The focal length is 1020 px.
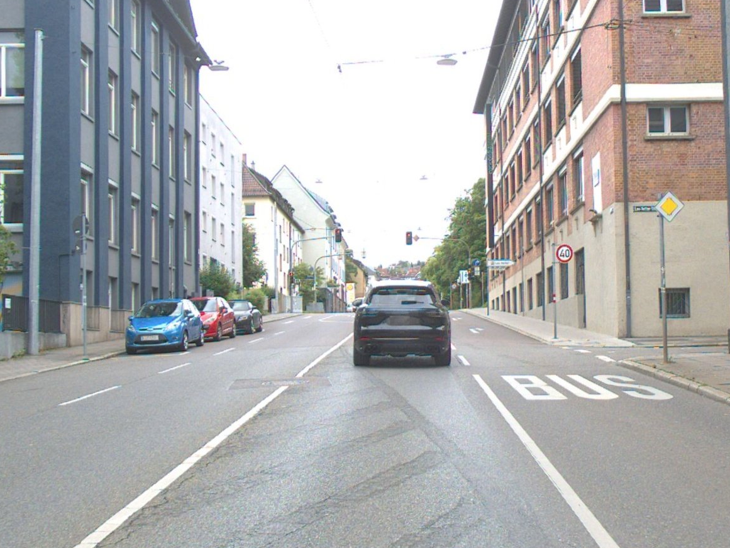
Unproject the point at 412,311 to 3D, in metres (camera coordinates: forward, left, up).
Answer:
(19.44, -0.92, -0.68)

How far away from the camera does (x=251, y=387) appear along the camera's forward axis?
16301mm

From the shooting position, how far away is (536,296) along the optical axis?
167 ft

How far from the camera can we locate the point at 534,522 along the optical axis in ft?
22.0

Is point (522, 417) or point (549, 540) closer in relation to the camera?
point (549, 540)

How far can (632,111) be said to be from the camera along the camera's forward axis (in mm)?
31424

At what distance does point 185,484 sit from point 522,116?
164 ft

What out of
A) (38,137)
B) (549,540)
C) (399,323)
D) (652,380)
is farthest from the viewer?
(38,137)

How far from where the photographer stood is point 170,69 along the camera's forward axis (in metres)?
46.9

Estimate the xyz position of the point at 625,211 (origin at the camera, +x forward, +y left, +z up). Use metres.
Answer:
(31.19, -8.12, 1.85)

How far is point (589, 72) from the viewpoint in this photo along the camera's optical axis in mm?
35681

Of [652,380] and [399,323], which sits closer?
[652,380]

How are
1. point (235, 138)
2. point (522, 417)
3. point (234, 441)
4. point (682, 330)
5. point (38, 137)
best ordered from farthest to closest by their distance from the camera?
point (235, 138) → point (682, 330) → point (38, 137) → point (522, 417) → point (234, 441)

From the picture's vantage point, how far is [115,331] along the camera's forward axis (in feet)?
118

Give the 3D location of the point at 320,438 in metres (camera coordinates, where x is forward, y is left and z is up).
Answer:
(10.56, 0.45, -1.62)

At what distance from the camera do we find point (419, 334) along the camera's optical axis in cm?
1938

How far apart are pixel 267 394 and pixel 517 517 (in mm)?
8537

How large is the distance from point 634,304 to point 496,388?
16.9 metres

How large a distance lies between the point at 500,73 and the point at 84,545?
6418 cm

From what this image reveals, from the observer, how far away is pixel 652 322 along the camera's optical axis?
30972 mm

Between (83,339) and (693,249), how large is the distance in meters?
19.3

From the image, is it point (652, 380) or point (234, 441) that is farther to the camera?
point (652, 380)

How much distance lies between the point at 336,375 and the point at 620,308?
15.5 metres
